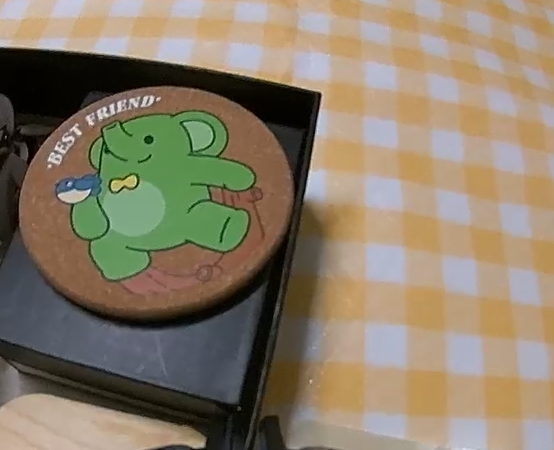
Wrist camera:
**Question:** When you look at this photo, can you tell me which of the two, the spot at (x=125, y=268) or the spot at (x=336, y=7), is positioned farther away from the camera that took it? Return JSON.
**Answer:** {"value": "spot at (x=336, y=7)"}

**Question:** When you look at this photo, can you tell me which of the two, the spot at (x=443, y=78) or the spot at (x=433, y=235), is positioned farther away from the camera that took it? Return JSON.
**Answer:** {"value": "spot at (x=443, y=78)"}

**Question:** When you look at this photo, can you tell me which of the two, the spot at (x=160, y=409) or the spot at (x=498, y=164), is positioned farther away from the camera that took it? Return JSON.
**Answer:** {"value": "spot at (x=498, y=164)"}

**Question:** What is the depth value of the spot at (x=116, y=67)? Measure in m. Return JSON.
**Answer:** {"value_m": 0.203}

